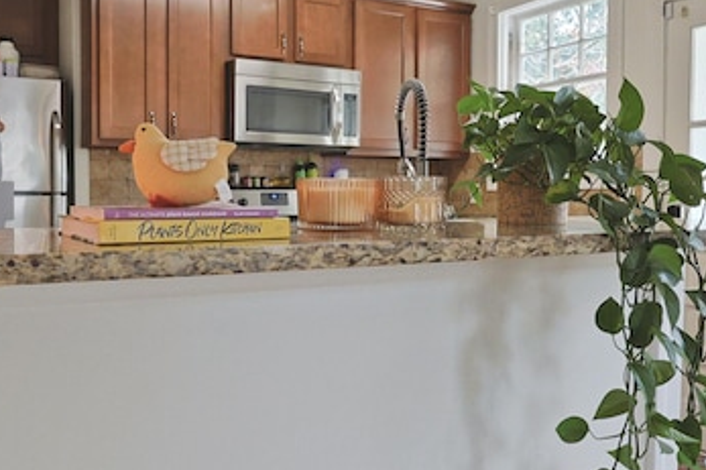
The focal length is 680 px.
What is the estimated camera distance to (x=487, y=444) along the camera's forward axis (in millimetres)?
1262

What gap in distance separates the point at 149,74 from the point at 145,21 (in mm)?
259

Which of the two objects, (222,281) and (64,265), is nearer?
(64,265)

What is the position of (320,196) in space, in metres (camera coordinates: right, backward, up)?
(-0.06, -1.10, 0.06)

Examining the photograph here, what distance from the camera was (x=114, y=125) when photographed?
125 inches

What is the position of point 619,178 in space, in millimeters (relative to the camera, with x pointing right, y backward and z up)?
(414, -1137, 91)

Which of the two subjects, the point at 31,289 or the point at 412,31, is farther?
the point at 412,31

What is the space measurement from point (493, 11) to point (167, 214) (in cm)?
377

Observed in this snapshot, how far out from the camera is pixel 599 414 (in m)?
1.12

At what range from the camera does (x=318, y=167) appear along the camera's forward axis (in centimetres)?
401

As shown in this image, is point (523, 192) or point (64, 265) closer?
point (64, 265)

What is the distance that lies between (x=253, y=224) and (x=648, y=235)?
2.24 ft

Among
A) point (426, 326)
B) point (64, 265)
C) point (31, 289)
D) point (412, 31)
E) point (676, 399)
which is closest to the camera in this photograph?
point (64, 265)

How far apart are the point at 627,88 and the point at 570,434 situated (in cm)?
56

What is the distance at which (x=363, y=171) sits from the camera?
13.9 ft

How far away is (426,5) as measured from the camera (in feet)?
13.6

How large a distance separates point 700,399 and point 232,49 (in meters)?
2.86

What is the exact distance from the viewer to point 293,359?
103 cm

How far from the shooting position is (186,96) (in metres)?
3.39

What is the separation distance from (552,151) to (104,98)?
2553mm

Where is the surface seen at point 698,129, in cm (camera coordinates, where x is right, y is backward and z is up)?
(151, -323, 47)

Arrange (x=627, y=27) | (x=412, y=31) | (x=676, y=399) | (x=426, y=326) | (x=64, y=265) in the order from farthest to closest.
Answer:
(x=412, y=31), (x=627, y=27), (x=676, y=399), (x=426, y=326), (x=64, y=265)

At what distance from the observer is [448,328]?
1199mm
